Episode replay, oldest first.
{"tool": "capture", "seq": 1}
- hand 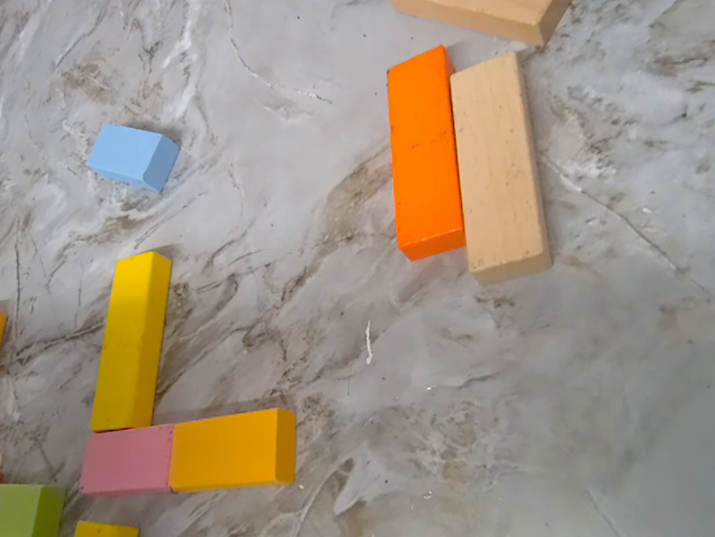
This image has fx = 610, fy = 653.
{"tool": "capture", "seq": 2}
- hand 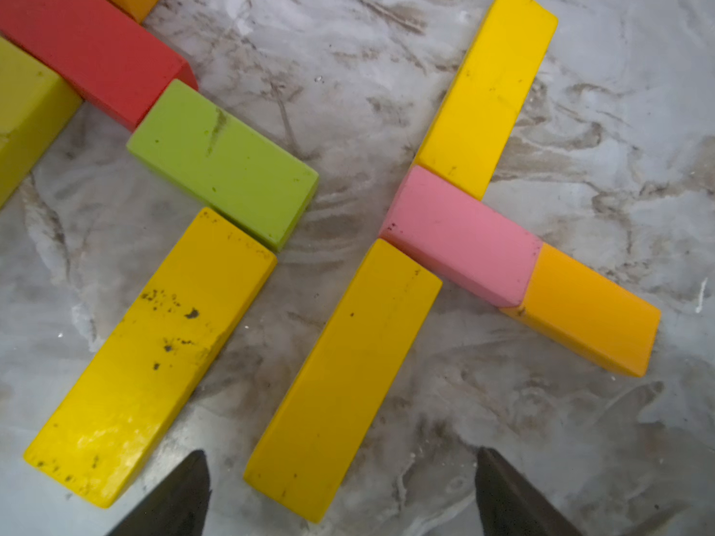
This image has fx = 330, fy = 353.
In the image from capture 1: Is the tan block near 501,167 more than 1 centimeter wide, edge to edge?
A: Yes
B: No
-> A
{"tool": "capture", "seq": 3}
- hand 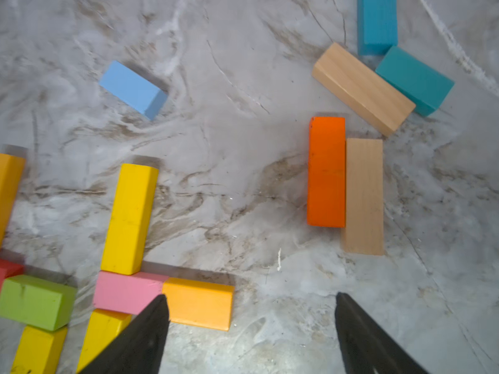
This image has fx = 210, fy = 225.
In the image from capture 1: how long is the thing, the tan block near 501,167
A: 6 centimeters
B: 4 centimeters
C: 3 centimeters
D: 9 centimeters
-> D
